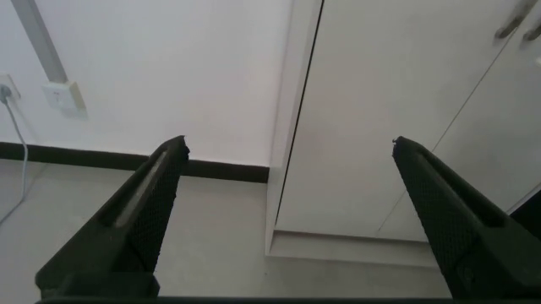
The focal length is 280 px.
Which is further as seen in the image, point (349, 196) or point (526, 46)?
point (349, 196)

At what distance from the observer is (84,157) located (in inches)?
35.35

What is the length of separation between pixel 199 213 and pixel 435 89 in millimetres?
717

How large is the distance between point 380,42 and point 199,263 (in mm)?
696

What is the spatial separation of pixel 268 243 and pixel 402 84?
526mm

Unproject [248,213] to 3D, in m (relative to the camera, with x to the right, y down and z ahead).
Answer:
(-0.067, 0.185, 0.893)

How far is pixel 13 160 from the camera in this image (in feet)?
2.95

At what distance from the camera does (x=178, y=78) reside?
73.3 cm

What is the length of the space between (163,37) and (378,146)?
56.0 centimetres

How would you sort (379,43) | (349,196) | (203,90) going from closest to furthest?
(379,43) < (349,196) < (203,90)

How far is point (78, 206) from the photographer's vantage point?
0.83 metres

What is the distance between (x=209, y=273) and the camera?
2.463 ft

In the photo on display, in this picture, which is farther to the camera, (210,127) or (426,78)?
(210,127)

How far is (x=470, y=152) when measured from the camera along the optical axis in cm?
52.0

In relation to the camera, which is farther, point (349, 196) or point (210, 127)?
point (210, 127)

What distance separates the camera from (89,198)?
0.85 m

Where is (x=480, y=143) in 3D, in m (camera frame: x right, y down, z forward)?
(0.399, -0.024, 0.507)

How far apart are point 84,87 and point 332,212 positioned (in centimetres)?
74.2

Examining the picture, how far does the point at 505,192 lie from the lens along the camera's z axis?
0.60m

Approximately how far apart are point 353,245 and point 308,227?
249mm

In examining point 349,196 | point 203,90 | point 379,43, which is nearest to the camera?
point 379,43

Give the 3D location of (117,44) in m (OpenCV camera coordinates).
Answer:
(-0.376, -0.280, 0.675)

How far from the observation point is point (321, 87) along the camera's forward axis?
0.43m
